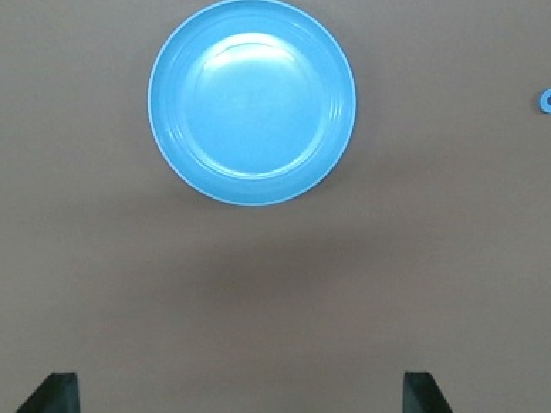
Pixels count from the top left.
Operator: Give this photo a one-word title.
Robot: Tableware
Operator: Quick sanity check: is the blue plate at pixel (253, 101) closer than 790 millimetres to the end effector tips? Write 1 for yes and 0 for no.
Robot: 1
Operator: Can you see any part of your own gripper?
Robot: Yes, its dark fingertips.
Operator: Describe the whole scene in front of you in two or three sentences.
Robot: A shiny, round blue plate lies on a plain grey-brown surface, near the top of the view. Part of a small blue object with a hole shows at the right edge. The dark tips of my gripper poke in at the two bottom corners.
